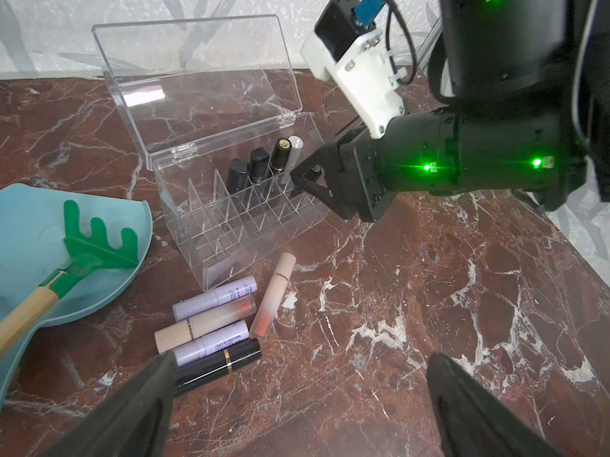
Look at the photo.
the teal scoop near (0, 244) side relative to gripper (left/right): left
fingertip-to-green rake near (95, 244) lateral offset: left: 19.3 centimetres
the green rake near (95, 244) forward distance from tips along the gripper's axis: 15.4 centimetres
